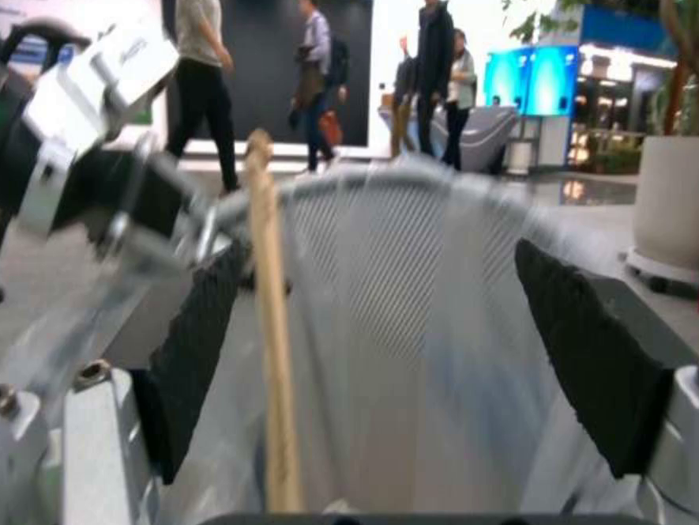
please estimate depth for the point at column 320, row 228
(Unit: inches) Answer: ~9.8 inches
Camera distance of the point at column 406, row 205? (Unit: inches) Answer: ~9.1 inches
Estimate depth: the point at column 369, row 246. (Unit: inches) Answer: ~9.6 inches
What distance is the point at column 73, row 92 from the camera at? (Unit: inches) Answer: ~7.7 inches
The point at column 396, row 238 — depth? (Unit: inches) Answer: ~9.3 inches
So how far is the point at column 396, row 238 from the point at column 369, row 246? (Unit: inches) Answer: ~0.7 inches
